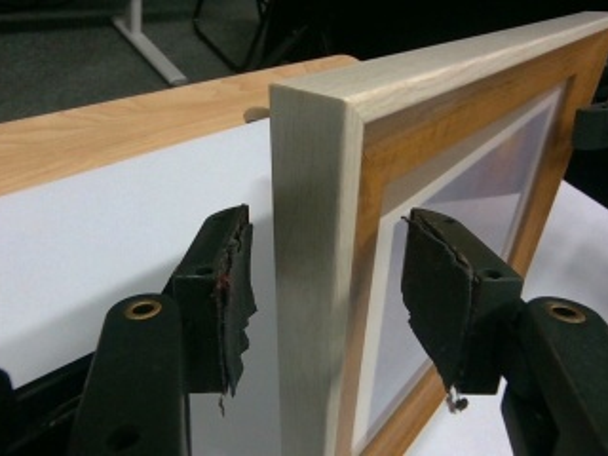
How far from pixel 379,31 is pixel 204,18, in cm? Tell me briefly. -> Straight-line distance, pixel 204,18 to pixel 379,31: 91 cm.
Which is farther out, pixel 204,18 or pixel 379,31? Tell me briefly. -> Between pixel 204,18 and pixel 379,31, the object deeper in the scene is pixel 204,18.
Compute the depth of pixel 80,21 in camera coordinates. Report lengths in cm. Tell me briefly. -> The depth of pixel 80,21 is 158 cm.
How long would a straight line from pixel 40,265 to pixel 10,179 be, in cm? Tell me briefly. -> From pixel 40,265 to pixel 10,179 it is 10 cm.
Is pixel 35,128 less than 20 cm away from where the picture was taken? Write 1 for yes and 0 for no. -> 0
From where the camera is, is pixel 443,152 the more distant one compared to pixel 40,265? Write 1 for yes and 0 for no. -> 0
How far off is pixel 10,179 from whoever took this picture, in cm? Tell me briefly. -> Pixel 10,179 lies at roughly 29 cm from the camera.
